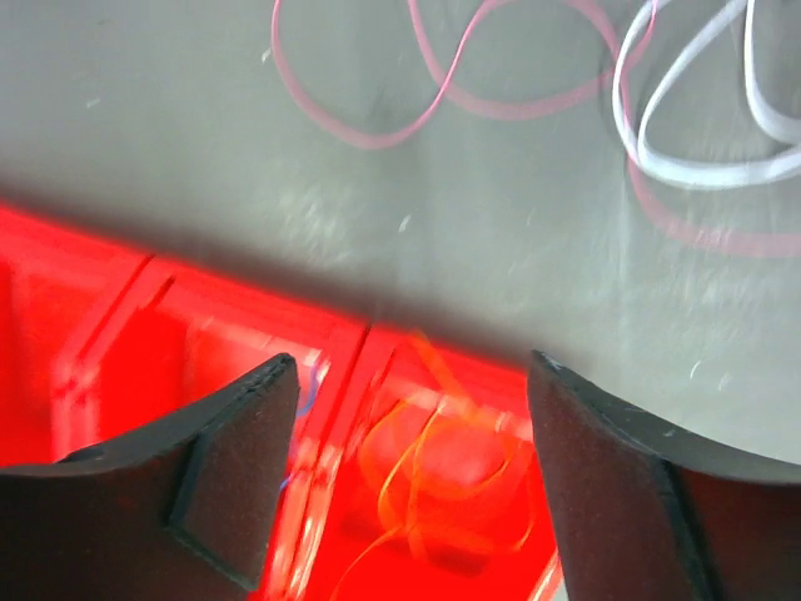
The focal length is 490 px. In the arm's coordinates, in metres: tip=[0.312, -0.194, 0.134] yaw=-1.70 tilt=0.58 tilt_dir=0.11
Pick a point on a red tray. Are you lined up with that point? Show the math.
Red tray: at (468, 557)
Going straight down, the gripper lands at: (447, 270)
Gap right in the image: about 0.016 m
Gap up in the image: about -0.193 m
Image right, in the arm's axes = (cos(yaw), sin(yaw)) = (cos(-1.70), sin(-1.70)) = (-0.129, -0.992)
Image up, in the arm's axes = (-sin(yaw), cos(yaw)) = (0.992, -0.129)
Move = gap right * image right + gap up * image up = 0.016 * (-0.129, -0.992) + (-0.193) * (0.992, -0.129) = (-0.194, 0.009) m
New position = tip + move = (0.312, -0.194) + (-0.194, 0.009) = (0.118, -0.185) m
Length of the move = sqrt((-0.194)^2 + 0.009^2) = 0.194 m
Lined up (within 0.02 m)? 0.194 >= 0.02, so no
